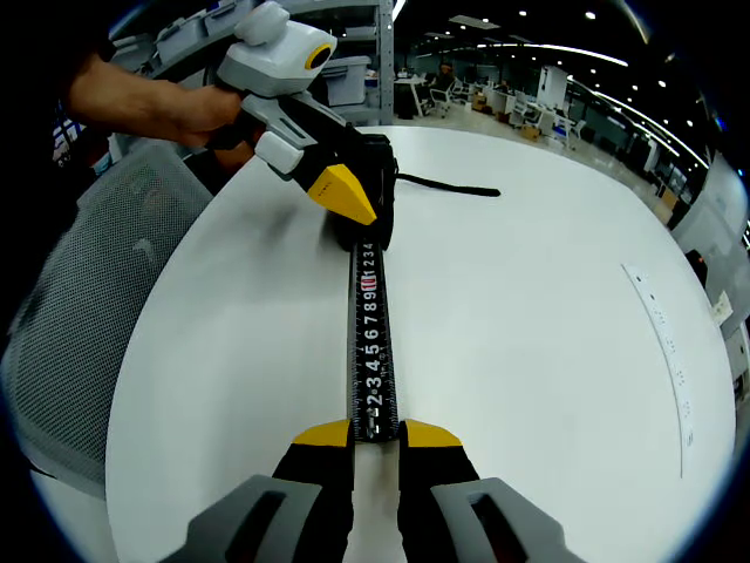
* **the black plastic tape measure at <370, 354> width (real):** 22 mm
* **the black plastic tape measure at <370, 354> depth from viewpoint:** 132 mm
